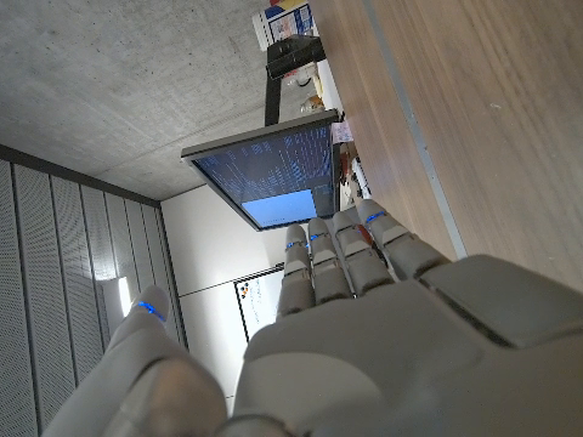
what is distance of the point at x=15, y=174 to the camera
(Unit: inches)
approx. 50.6 inches

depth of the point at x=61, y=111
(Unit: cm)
approx. 120.2 centimeters

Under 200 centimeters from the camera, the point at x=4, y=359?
yes

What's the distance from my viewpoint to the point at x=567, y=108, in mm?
approx. 125 millimeters

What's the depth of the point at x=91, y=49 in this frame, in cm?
approx. 100.5 centimeters

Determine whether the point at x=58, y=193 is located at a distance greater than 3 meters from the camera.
no

